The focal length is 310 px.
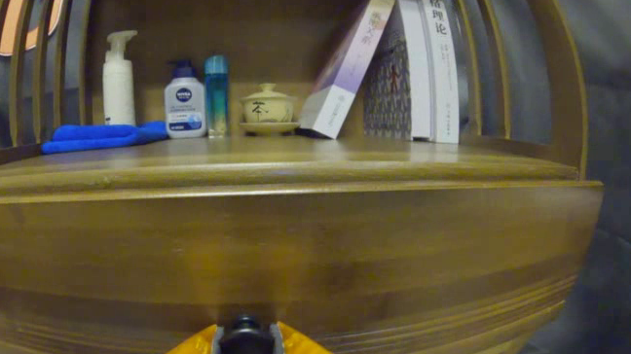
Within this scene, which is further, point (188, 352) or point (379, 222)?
point (379, 222)

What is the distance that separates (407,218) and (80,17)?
0.575 metres

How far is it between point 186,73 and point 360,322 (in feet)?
1.411

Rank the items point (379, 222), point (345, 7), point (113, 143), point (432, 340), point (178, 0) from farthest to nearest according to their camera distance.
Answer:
1. point (345, 7)
2. point (178, 0)
3. point (113, 143)
4. point (432, 340)
5. point (379, 222)

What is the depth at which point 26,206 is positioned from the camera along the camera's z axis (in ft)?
0.320

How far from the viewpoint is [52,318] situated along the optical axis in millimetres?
106

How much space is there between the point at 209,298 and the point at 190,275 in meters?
0.015

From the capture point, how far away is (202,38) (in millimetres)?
435

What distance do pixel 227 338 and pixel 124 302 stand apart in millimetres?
55

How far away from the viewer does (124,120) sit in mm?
362

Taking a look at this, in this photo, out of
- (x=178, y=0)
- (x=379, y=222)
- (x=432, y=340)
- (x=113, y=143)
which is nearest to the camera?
(x=379, y=222)

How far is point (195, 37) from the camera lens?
432mm

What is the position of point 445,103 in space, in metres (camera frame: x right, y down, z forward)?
(0.165, -0.105, 0.355)

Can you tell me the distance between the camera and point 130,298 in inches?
4.50

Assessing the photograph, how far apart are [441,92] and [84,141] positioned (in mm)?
431

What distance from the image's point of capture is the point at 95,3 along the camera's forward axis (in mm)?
362

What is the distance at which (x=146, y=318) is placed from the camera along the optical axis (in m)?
0.117

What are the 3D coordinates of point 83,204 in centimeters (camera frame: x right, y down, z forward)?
(-9.6, 1.2, 10.5)

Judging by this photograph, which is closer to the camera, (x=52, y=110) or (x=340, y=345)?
(x=340, y=345)

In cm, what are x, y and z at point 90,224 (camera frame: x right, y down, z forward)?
(-9.4, 2.2, 10.6)

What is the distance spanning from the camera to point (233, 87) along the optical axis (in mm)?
463

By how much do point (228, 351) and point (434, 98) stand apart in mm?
364
